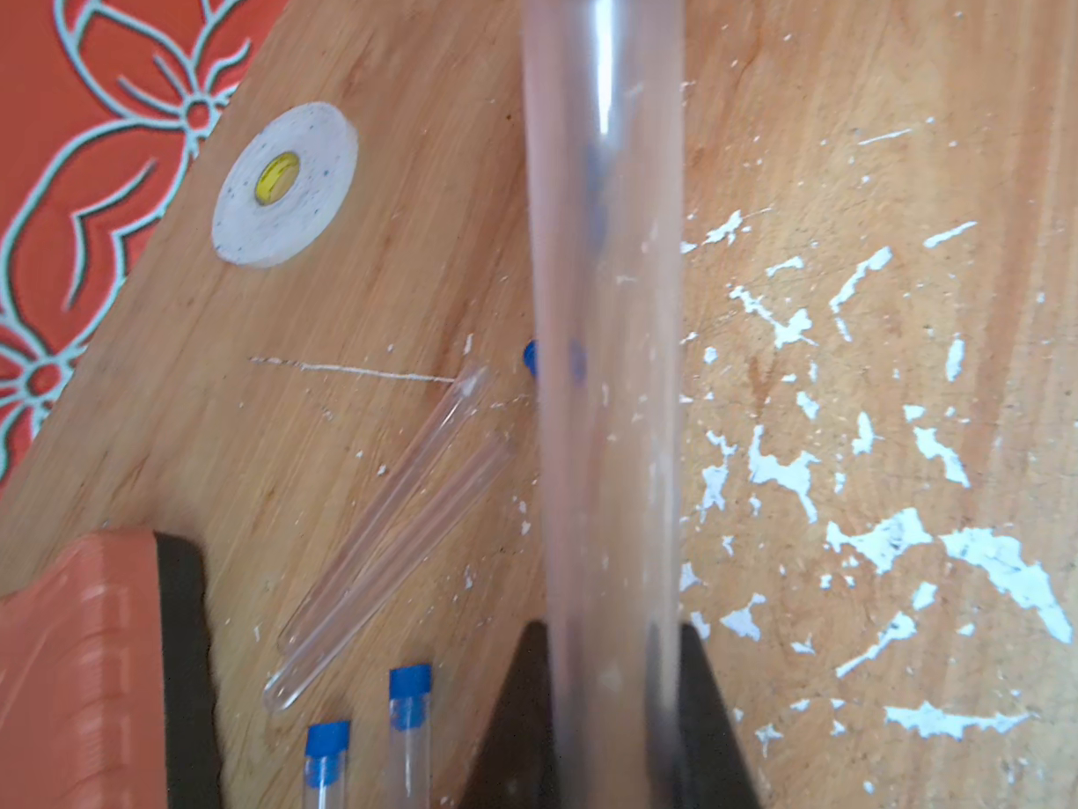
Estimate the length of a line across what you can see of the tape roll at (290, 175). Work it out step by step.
True span ≈ 12.1 cm
Edge pixels: (241, 265), (332, 105)
Apparent span = √((332 − 241)² + (265 − 105)²) = 184 px
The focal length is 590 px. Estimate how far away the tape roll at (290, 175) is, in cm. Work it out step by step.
Distance = focal length × true span / apparent span = 590 × 12.1 / 184 = 38.8 cm
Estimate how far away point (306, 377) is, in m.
0.341
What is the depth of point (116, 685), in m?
0.246
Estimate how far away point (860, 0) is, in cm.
28.3
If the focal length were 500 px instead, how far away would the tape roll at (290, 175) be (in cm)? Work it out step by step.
Distance = focal length × true span / apparent span = 500 × 12.1 / 184 = 32.9 cm
